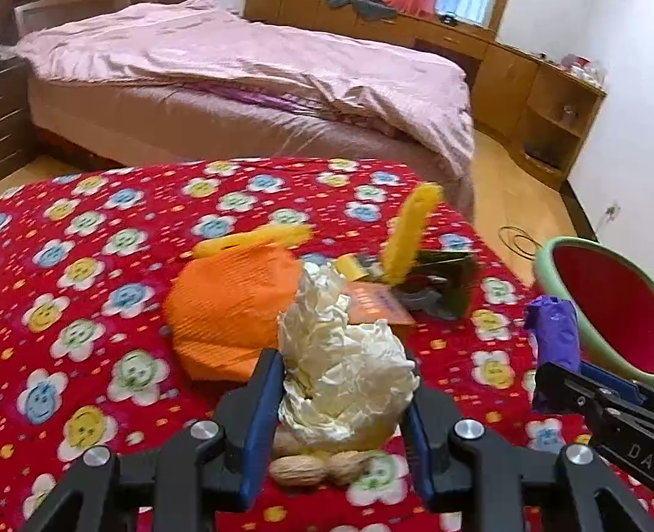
How far is the point at 277,234 from me, looking through this camera?
28.9 centimetres
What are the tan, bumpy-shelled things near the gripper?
Peanuts in their shells
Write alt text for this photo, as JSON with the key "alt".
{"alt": "A black robot gripper at a crumpled cream wrapper, among small items on a red flowered cloth, with a pink bed behind."}
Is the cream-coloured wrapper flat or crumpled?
It is crumpled into a loose ball.
Give me the range from the camera to the red flowered tablecloth at 43,348.
20.5 centimetres
